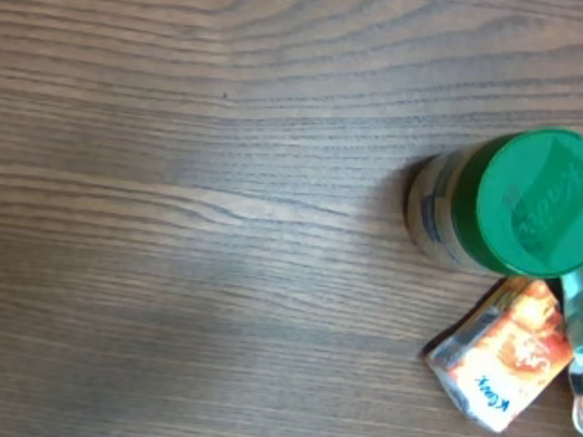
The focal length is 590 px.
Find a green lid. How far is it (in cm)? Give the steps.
Position in the image: (535, 194)
Edges: (536, 130), (536, 275)
Size in the image = 275 − 130 = 145 px
Actual size ≈ 6.2 cm
Depth = focal length × actual size ÷ size in the image = 590 × 6.2 ÷ 145 = 25.2 cm
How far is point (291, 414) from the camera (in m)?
0.34
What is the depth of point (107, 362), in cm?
33.5
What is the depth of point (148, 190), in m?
0.33
